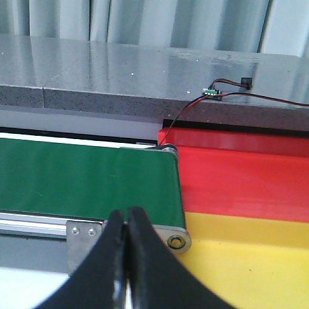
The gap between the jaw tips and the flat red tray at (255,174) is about 0.449 m.
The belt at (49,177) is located 0.250 m from the end effector's fingertips.
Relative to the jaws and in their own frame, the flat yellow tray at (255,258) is 0.139 m to the right, 0.166 m down and 0.188 m forward.
